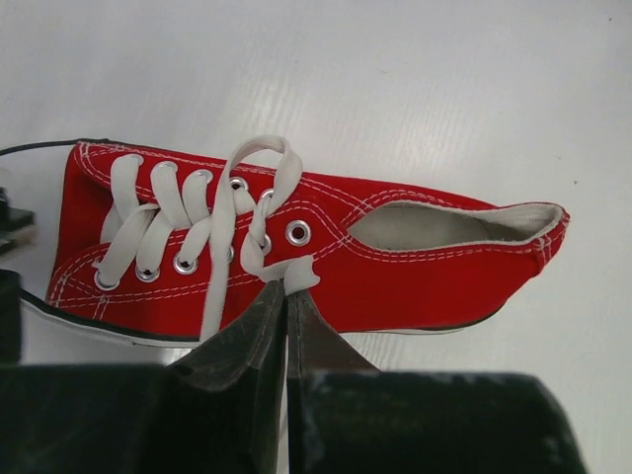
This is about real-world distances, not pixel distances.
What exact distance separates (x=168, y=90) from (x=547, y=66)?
230 mm

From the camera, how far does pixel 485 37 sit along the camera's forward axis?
26.9cm

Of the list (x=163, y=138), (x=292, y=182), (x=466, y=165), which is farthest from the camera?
(x=466, y=165)

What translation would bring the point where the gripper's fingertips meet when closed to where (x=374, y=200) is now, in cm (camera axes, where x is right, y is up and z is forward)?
(3.1, 3.2, 1.2)

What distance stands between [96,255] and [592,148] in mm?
277

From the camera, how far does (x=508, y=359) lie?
22.4cm

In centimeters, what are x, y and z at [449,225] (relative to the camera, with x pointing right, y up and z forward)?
(5.5, 0.5, 17.8)

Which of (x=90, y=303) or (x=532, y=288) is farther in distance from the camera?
(x=532, y=288)

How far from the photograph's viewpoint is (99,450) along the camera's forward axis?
0.097 ft

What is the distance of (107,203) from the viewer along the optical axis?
0.170m

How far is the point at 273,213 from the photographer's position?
160 millimetres

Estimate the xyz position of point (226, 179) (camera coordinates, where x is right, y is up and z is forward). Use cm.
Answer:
(-3.4, 2.2, 16.2)

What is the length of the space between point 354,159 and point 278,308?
0.139m

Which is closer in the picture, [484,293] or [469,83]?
[484,293]

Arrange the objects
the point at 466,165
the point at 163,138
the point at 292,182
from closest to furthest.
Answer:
the point at 292,182, the point at 163,138, the point at 466,165

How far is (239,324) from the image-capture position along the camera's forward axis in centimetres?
10.1

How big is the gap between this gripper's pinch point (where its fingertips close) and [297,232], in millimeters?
24

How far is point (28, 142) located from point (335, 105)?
0.534ft

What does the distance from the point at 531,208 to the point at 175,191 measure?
139mm

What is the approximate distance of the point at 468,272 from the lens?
0.567 feet

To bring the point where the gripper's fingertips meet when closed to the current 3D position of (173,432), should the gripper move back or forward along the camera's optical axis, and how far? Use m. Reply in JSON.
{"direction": "back", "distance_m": 0.109}

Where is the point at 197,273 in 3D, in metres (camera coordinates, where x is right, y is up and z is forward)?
(-0.047, -0.014, 0.168)

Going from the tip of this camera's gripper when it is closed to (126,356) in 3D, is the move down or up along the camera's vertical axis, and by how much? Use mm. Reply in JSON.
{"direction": "down", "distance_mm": 39}

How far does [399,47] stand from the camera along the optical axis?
10.16 inches

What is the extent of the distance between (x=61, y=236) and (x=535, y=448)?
0.179 m

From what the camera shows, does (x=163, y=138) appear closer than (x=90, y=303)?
No

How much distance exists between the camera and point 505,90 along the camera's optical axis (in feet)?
0.859
